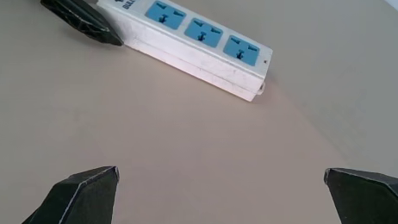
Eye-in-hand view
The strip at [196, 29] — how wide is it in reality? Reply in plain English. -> It measures about 62 millimeters.
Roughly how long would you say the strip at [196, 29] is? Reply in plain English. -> Somewhere around 174 millimeters.
